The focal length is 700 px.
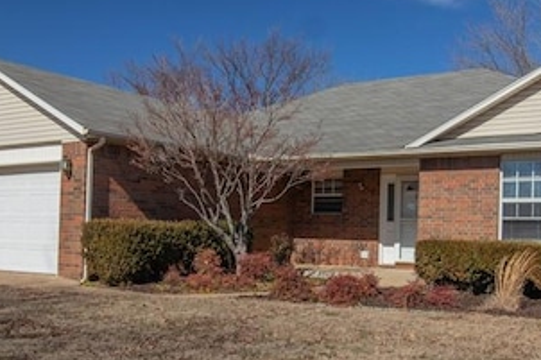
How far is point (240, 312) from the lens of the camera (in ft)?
33.3

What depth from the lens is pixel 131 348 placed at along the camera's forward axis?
7598 millimetres

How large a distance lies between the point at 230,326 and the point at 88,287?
18.2ft

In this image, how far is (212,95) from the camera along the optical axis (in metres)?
14.1

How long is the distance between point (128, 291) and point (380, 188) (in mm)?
7543

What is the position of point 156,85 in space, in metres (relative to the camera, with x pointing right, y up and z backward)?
(-2.31, 1.91, -14.59)

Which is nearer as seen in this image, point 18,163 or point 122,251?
point 122,251

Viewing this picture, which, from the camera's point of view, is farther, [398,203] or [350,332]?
[398,203]

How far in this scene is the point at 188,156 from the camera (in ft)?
46.9

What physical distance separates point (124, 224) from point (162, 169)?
2.13 meters

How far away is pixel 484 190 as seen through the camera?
45.8 feet

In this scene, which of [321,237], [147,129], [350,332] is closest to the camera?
[350,332]

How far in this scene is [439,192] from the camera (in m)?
14.5

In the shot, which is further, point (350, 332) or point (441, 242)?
point (441, 242)

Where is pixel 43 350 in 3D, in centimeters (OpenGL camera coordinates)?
(-242, -183, -751)

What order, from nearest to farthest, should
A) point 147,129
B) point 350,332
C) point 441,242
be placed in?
point 350,332
point 441,242
point 147,129

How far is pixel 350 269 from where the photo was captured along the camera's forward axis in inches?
661

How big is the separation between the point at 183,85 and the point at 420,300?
21.2 feet

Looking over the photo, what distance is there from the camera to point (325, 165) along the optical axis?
16504 mm

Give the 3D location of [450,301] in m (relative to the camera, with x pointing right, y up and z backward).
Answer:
(2.84, -1.92, -10.76)

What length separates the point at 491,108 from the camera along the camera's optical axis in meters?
14.2

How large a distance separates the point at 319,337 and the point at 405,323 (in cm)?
158

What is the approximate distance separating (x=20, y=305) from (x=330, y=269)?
787 centimetres
